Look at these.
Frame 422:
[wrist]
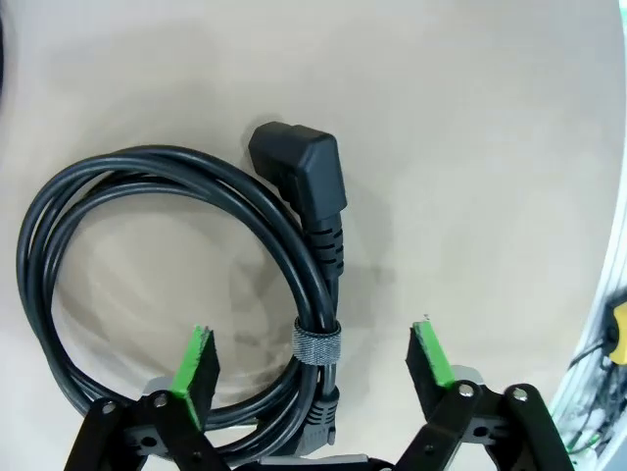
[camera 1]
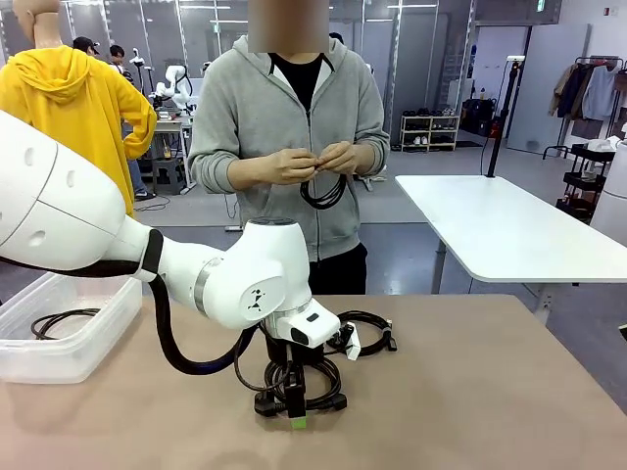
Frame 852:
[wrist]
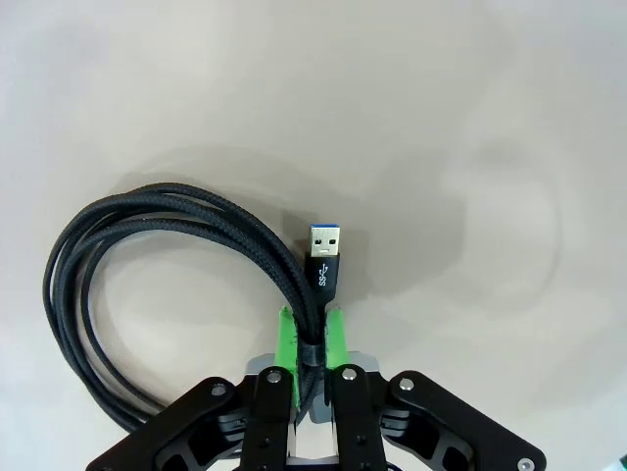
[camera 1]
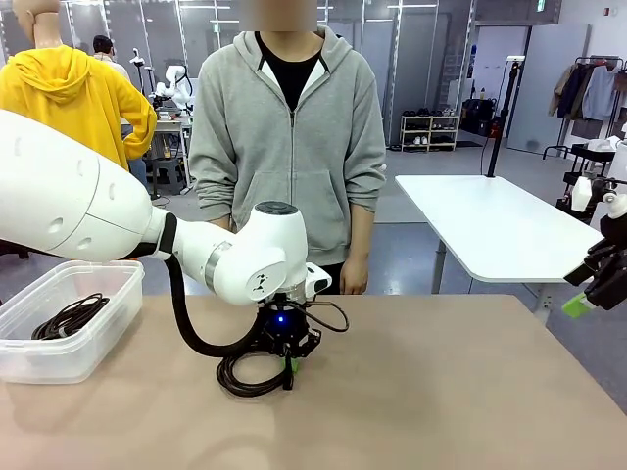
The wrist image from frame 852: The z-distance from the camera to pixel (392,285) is 16 cm.
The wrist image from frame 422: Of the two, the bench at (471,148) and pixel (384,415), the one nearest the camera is the bench at (471,148).
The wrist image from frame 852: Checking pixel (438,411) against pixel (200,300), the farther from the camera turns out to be pixel (200,300).
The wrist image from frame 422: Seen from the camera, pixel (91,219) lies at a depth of 14 cm.
